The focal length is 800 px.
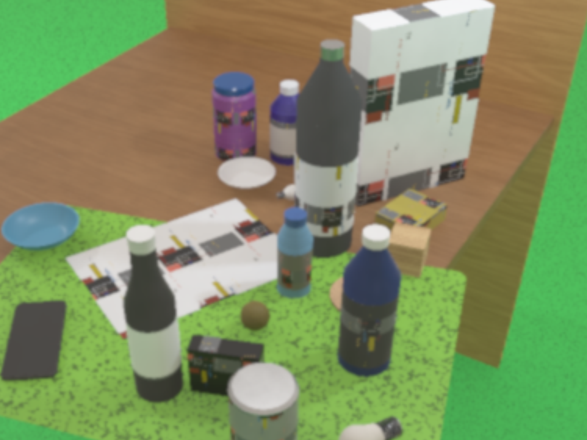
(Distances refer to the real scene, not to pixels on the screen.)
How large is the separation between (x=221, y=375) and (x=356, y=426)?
172 mm

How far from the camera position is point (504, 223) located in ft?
5.670

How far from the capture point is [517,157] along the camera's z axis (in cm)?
143.3

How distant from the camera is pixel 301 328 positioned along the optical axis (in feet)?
3.482

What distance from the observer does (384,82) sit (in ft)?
3.901

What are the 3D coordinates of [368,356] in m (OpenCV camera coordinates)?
(0.091, 0.165, 0.970)

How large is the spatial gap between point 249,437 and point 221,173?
0.618m

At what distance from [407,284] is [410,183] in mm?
237

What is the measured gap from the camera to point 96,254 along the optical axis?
1.186 m

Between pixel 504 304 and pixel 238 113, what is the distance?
0.832 meters

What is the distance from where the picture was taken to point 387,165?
1.279 metres

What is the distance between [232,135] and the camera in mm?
1368

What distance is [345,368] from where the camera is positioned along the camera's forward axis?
0.997 metres

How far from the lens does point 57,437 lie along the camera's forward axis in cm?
172.3

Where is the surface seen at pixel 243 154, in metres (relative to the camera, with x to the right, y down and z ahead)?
(-0.087, -0.113, 1.392)

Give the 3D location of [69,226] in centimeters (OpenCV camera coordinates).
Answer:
(-34.8, 0.9, 122.7)
